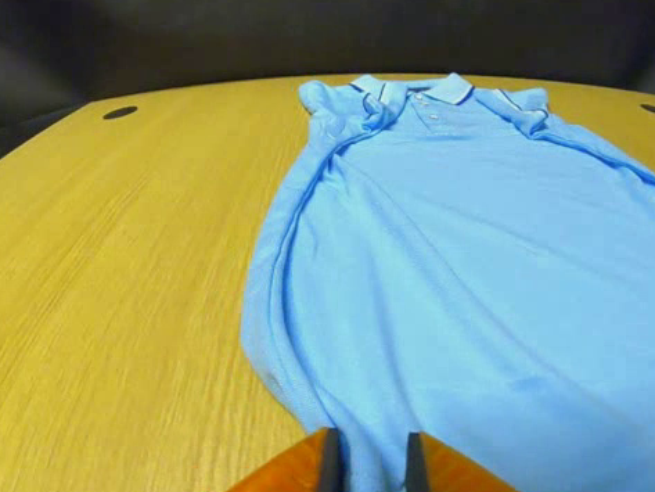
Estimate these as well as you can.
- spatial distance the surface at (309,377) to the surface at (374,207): 145 millimeters.
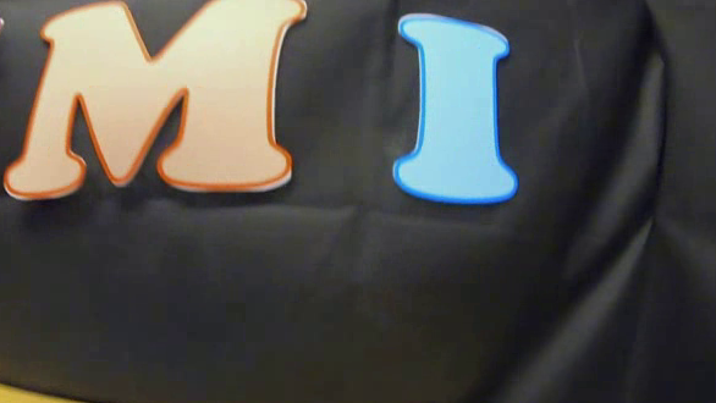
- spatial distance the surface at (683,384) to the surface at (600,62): 694 millimeters.
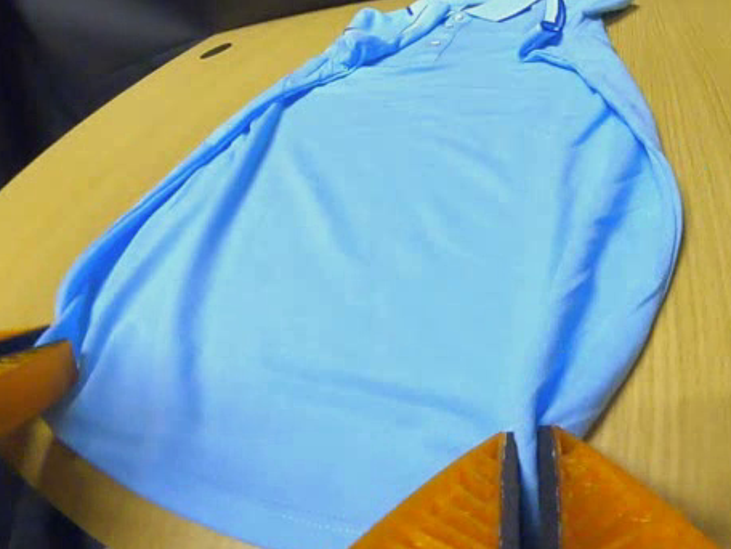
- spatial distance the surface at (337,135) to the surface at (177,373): 209 millimeters.
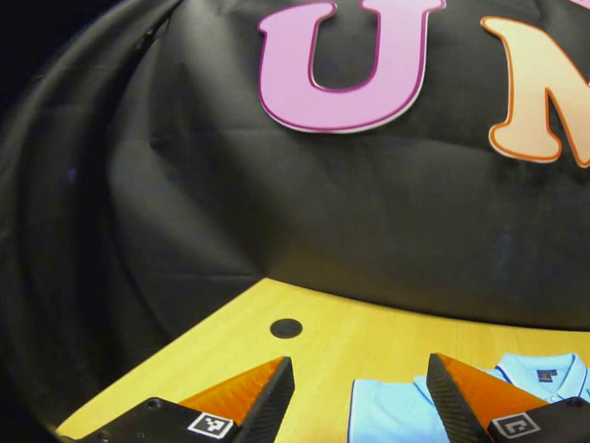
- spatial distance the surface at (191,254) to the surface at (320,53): 485 millimeters.
